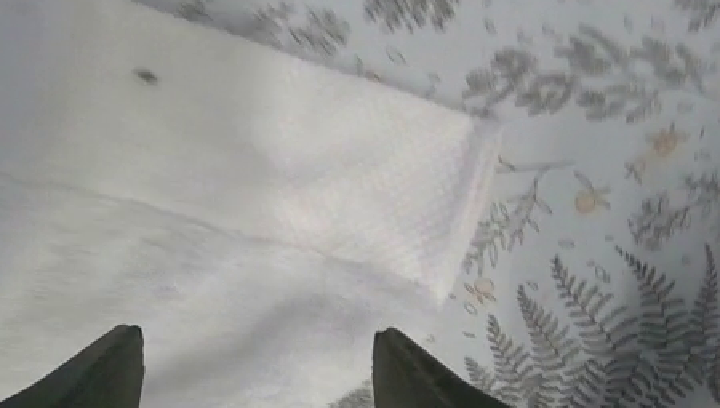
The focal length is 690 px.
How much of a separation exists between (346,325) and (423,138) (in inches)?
3.31

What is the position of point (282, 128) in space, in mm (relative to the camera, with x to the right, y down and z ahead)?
(-31, -30, 274)

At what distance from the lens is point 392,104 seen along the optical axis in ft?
0.931

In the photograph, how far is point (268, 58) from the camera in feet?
0.881

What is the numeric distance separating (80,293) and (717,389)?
29.6cm

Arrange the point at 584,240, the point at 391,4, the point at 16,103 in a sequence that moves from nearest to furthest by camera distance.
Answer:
1. the point at 16,103
2. the point at 391,4
3. the point at 584,240

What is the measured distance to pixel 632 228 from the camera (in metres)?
0.319

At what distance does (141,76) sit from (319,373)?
142 mm

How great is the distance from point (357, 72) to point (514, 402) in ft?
0.535

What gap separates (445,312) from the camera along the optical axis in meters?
0.302

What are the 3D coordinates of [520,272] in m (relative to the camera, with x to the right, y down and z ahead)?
(0.068, 0.030, 0.308)

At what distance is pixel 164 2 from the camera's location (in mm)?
256

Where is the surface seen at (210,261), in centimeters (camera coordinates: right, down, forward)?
(-6.1, 2.3, 27.3)

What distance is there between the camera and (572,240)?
1.025ft

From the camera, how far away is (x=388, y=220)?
0.290 m

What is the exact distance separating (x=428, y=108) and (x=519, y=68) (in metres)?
0.041

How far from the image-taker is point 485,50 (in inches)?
11.44

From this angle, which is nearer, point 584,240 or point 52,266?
point 52,266

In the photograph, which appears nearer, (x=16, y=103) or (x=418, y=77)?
(x=16, y=103)

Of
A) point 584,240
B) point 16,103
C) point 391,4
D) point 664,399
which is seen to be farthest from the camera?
point 664,399

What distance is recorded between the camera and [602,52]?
0.995 ft

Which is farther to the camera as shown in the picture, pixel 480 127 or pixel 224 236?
pixel 480 127

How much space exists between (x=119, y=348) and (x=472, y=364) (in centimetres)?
21.3
